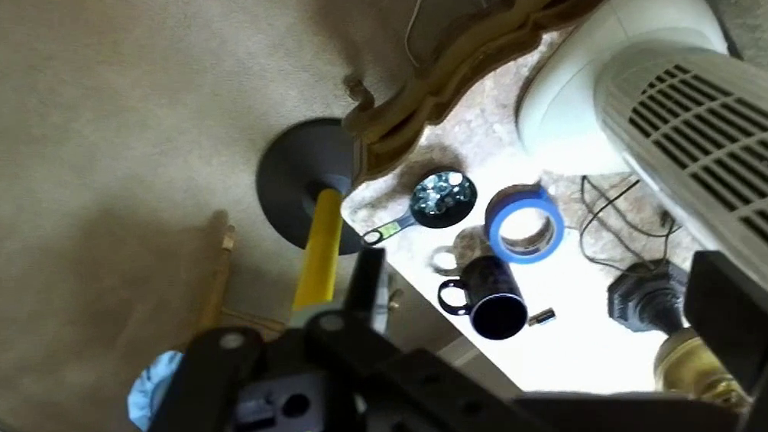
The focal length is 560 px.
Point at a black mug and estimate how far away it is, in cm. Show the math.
Pixel: (494, 307)
Opposite edges: (462, 270), (512, 336)
Apparent size = √((512 - 462)² + (336 - 270)²) = 83 px
True size ≈ 11.6 cm
Depth = focal length × true size / apparent size = 560 × 11.6 / 83 = 78.3 cm
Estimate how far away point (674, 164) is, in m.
0.43
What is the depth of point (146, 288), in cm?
146.3
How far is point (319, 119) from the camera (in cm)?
128.5
